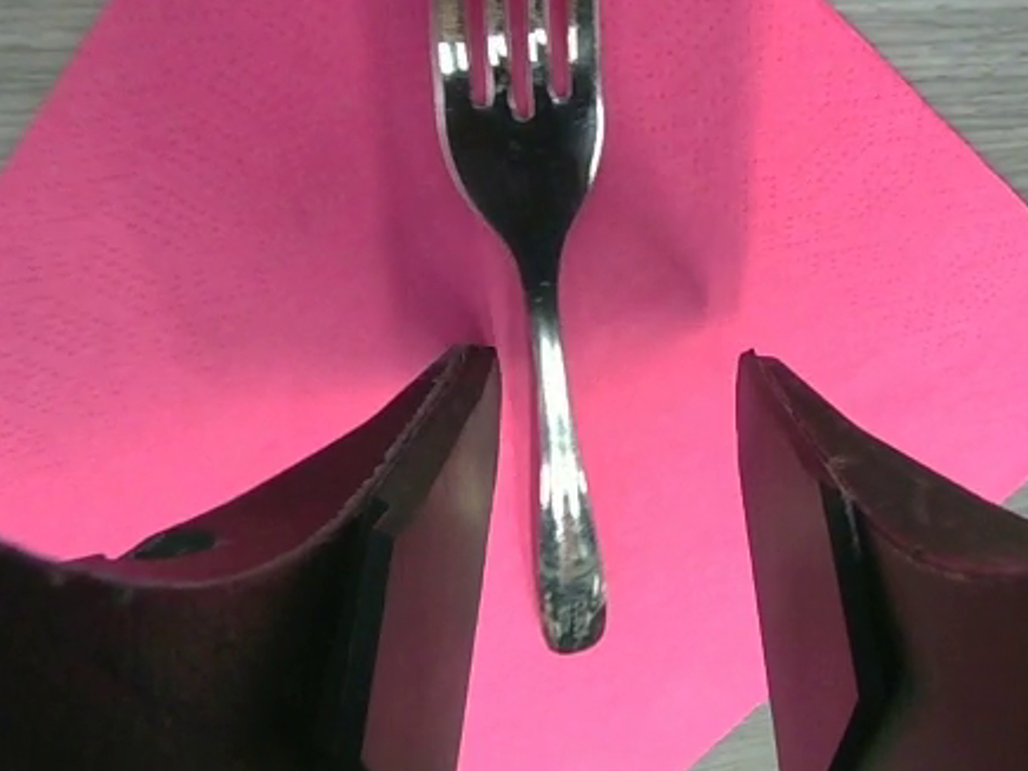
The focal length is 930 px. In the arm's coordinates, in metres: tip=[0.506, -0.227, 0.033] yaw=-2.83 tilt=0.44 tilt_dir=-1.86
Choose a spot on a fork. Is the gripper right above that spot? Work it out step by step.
Fork: at (522, 166)
Spot straight below the gripper: (599, 329)
Gap right in the picture ≈ -0.012 m
Gap up in the picture ≈ 0.034 m
Picture right, in the arm's axes = (cos(yaw), sin(yaw)) = (cos(-2.83), sin(-2.83)) = (-0.952, -0.307)
Picture up, in the arm's axes = (-sin(yaw), cos(yaw)) = (0.307, -0.952)
Move = gap right × picture right + gap up × picture up = -0.012 × (-0.952, -0.307) + 0.034 × (0.307, -0.952) = (0.022, -0.029) m
Goal = tip + move = (0.506, -0.227) + (0.022, -0.029) = (0.528, -0.256) m
Distance to move = √(0.022² + (-0.029)²) = 0.036 m
Lined up (within 0.02 m)? 0.036 ≥ 0.02, so no
